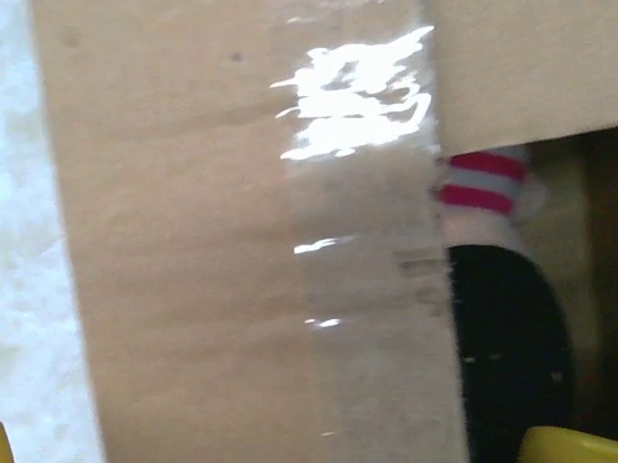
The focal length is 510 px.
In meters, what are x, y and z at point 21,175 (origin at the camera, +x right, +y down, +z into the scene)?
(-0.217, -0.043, 0.368)

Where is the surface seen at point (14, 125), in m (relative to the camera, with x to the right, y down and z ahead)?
(-0.226, -0.083, 0.377)

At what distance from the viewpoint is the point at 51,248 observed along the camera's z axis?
1.159 feet

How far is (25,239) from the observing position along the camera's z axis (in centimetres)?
35.9

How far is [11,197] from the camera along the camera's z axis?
367 mm

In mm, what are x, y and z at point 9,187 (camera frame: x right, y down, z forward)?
(-227, -34, 369)

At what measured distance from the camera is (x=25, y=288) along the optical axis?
0.352m

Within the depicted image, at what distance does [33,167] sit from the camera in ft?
1.206

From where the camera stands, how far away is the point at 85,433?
325 mm

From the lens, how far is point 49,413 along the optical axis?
1.088ft

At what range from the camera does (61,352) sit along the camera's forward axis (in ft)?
1.108

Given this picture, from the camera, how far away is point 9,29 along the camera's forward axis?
15.47 inches
